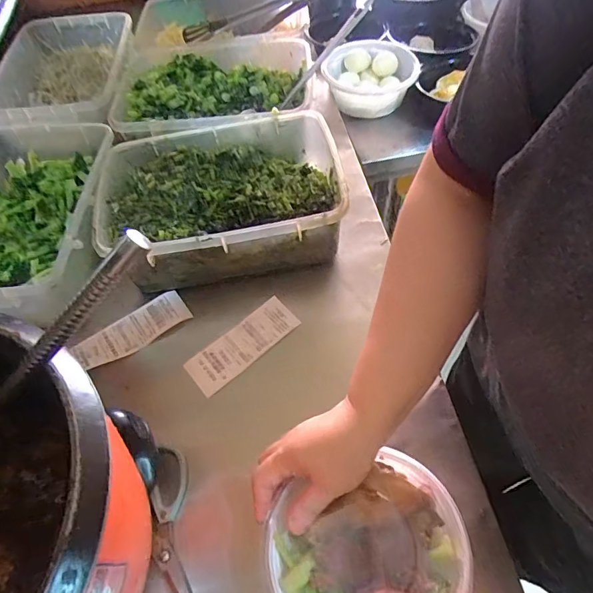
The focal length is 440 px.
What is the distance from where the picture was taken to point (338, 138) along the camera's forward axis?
0.71 metres

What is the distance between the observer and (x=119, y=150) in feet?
1.97

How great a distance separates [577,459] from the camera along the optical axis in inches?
11.08

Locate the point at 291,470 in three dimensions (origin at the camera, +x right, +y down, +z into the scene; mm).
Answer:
(-4, 143, 363)

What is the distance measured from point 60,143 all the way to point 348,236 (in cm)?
46.5

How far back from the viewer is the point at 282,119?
60.3 cm

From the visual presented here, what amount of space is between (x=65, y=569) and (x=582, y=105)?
0.33 metres

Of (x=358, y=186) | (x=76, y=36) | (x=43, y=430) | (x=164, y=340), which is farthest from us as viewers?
(x=76, y=36)

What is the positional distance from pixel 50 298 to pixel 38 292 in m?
0.01

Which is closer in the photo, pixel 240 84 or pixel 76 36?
pixel 240 84

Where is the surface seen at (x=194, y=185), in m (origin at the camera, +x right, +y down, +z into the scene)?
(-0.136, -0.148, 0.587)

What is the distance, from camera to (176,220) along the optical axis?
0.57 meters

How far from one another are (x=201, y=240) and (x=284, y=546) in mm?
316

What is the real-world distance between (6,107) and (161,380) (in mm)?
525

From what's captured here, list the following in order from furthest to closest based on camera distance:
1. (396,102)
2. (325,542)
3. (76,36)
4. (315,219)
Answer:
(76,36) → (396,102) → (315,219) → (325,542)

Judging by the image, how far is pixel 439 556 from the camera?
0.36 metres

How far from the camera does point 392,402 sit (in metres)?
0.34

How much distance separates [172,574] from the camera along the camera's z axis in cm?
40.1

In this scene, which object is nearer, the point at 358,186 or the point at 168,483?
the point at 168,483

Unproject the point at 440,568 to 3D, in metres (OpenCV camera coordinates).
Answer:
(0.115, 0.217, 0.353)

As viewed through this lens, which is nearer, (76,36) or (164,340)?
(164,340)

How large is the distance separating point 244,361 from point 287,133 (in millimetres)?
323

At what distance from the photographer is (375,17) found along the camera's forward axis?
821 mm
